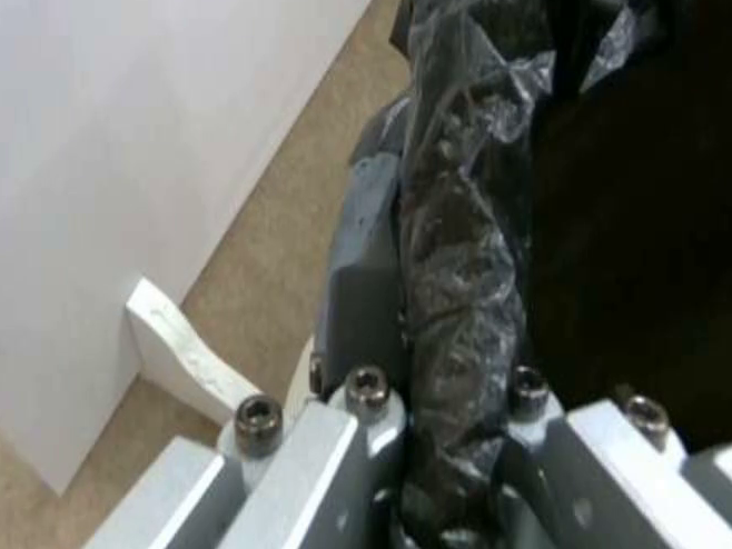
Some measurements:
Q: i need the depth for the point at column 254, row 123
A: 21.3 in.
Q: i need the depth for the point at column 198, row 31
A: 15.4 in.
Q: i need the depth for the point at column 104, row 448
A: 18.9 in.
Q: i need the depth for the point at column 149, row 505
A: 2.9 in.
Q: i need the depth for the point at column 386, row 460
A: 3.7 in.
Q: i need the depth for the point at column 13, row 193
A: 11.1 in.
